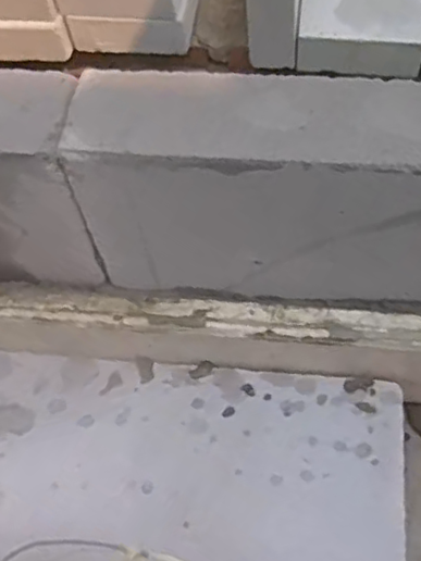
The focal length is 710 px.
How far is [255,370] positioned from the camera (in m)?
0.618

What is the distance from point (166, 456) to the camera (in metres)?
0.583

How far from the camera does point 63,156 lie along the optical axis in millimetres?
458

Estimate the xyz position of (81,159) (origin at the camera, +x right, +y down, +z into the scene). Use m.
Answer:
(-0.084, -0.079, 0.457)

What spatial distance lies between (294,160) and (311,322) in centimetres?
17.2

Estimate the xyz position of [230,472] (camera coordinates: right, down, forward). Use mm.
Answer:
(16, 154, 573)

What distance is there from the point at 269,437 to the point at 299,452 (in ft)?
0.091

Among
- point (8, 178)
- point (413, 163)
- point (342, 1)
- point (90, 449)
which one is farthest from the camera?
point (342, 1)

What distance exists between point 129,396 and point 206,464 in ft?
0.296

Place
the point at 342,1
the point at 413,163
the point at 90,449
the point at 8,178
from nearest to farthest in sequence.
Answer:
the point at 413,163, the point at 8,178, the point at 90,449, the point at 342,1

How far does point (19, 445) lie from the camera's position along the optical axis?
0.599 meters

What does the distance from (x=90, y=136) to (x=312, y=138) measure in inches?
5.63

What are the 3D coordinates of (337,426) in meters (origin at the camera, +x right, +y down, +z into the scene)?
(0.105, 0.120, 0.582)

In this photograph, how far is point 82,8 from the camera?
3.616ft

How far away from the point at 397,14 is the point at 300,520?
2.814ft

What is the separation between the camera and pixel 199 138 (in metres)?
0.446

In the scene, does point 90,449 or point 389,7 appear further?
point 389,7

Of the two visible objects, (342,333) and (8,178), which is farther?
(342,333)

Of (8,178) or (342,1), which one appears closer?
(8,178)

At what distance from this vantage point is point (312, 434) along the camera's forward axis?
0.581 m

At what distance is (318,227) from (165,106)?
13.4 centimetres

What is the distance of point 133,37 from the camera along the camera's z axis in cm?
113.9

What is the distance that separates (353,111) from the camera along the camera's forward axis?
44.6 cm
